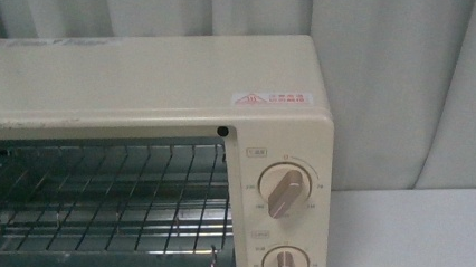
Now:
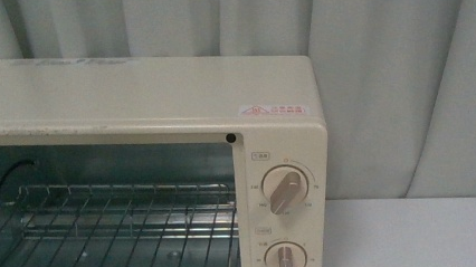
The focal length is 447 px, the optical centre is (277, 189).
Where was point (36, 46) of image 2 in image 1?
[9, 24]
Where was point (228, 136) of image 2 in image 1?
[220, 130]
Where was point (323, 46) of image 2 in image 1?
[327, 24]
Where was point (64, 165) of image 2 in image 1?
[45, 156]
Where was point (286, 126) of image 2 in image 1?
[286, 119]
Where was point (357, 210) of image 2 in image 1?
[362, 203]
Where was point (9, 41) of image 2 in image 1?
out of view
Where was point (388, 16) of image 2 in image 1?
out of view
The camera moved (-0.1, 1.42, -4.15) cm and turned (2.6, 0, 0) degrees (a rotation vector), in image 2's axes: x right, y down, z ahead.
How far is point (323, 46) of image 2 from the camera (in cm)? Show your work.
Match in image 1: (327, 24)
Lens distortion: small
Corrected for the turn = (327, 24) rotated by (-2.6, 0, 0) degrees = (326, 47)
Parallax in x = 326 - 323 = 3 px, too small to triangulate
Depth ≈ 49.4 cm
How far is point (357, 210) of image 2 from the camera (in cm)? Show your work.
Match in image 1: (362, 203)
Lens distortion: small
Corrected for the turn = (362, 203) rotated by (-2.6, 0, 0) degrees = (362, 223)
Parallax in y = 223 - 210 = 13 px
Pixels from centre = 223 - 189 = 34 px
Depth = (focal length × move down - pixels from centre × move ahead) / parallax = (447 × 1.42 - 34 × (-4.15)) / 13 = (634.74 - (-141.1)) / 13 = 775.84 / 13 = 59.7 cm
